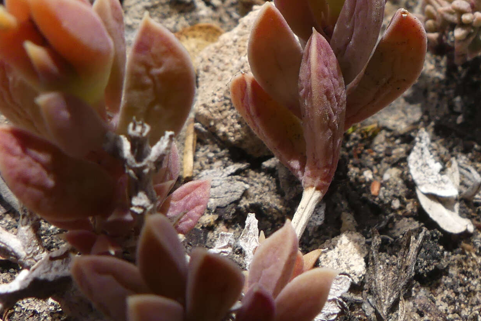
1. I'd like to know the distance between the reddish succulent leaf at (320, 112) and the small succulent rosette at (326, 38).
~1.7 centimetres
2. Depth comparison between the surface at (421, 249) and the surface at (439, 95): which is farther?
the surface at (439, 95)
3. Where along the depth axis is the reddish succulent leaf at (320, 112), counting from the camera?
~10.8 centimetres
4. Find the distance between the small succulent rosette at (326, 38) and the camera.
~11.6 centimetres
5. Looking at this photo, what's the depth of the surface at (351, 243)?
~12.7 centimetres
